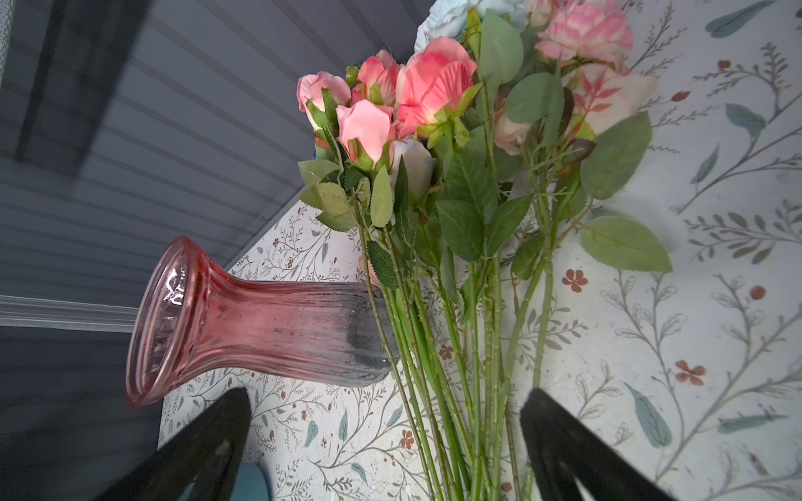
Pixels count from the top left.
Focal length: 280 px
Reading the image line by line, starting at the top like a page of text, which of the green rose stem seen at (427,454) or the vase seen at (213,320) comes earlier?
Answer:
the vase
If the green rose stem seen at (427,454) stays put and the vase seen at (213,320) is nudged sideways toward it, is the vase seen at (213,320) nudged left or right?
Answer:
right
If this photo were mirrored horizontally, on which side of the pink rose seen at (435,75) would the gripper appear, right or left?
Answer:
right
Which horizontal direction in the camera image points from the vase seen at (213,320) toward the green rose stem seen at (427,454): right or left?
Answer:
right
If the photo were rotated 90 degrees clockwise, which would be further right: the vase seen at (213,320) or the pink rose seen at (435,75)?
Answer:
the pink rose
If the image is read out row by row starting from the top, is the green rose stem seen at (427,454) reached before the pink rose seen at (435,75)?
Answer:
no
